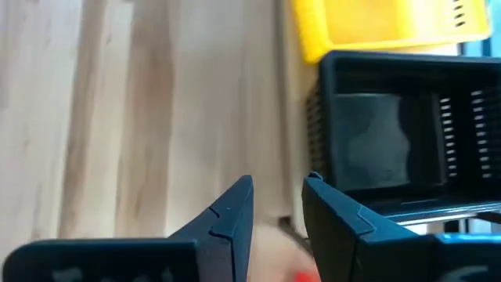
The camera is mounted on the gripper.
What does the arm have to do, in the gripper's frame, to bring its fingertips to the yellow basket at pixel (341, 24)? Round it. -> Right 9 centimeters, then up 8 centimeters, then forward 22 centimeters.
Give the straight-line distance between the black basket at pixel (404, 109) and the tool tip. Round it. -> 27 centimeters.
